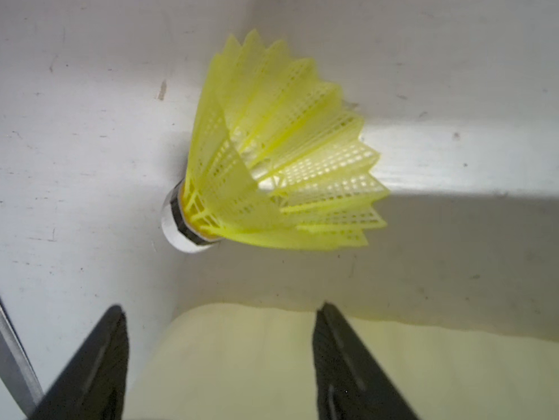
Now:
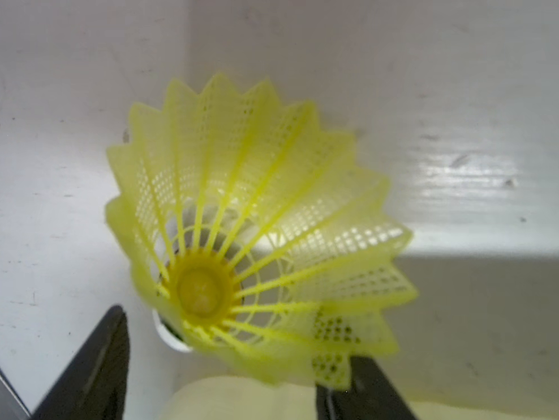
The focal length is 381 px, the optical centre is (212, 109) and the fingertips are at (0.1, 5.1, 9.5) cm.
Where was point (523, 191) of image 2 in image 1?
[465, 142]
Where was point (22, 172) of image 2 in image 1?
[65, 114]
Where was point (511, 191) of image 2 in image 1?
[457, 142]
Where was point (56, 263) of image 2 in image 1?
[81, 200]
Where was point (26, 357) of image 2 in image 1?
[34, 294]
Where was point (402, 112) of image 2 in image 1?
[383, 77]
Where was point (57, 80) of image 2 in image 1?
[112, 35]
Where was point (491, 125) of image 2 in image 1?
[445, 90]
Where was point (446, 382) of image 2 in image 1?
[402, 304]
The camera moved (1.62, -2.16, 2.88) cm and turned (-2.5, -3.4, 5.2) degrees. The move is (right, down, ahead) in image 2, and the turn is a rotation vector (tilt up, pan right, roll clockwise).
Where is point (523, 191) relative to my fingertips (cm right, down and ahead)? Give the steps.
In image 1: (465, 142)
Lens distortion: small
With the camera's turn undone = (465, 142) rotated by (2.5, 3.4, -5.2) degrees = (500, 101)
Parallax in y = 101 − 191 = -90 px
Pixels from centre = 101 − 109 = -8 px
Depth = (focal length × move down − pixels from centre × move ahead) / parallax = (381 × (-2.16) − (-8) × 2.88) / (-90) = (-822.96 − (-23.04)) / (-90) = -799.92 / (-90) = 8.9 cm
Right of the camera = (x − centre x) × depth / focal length = (523 − 212) × 8.9 / 381 = 7.3 cm
Down from the camera = (y − centre y) × depth / focal length = (191 − 109) × 8.9 / 381 = 1.9 cm
From the fingertips = (right, down, depth) − fingertips = (7.3, 1.9, 8.9) − (0.1, 5.1, 9.5) = (7.2, -3.2, -0.6) cm
If I closed now, would that point be between the fingertips? no
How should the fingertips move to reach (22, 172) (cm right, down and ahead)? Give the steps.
In image 1: (65, 114)
Lens distortion: small
With the camera's turn undone = (65, 114) rotated by (2.5, 3.4, -5.2) degrees = (91, 109)
Parallax in x = 91 − 22 = 69 px
Pixels from centre = 91 − 212 = -121 px
Depth = (focal length × move right − pixels from centre × move ahead) / parallax = (381 × 1.62 − (-121) × 2.88) / 69 = (617.22 − (-348.48)) / 69 = 965.7 / 69 = 14.0 cm
Right of the camera = (x − centre x) × depth / focal length = (22 − 212) × 14.0 / 381 = -7.0 cm
Down from the camera = (y − centre y) × depth / focal length = (172 − 109) × 14.0 / 381 = 2.3 cm
From the fingertips = (right, down, depth) − fingertips = (-7.0, 2.3, 14.0) − (0.1, 5.1, 9.5) = (-7.1, -2.8, 4.5) cm
If I closed now, would that point be between the fingertips? no
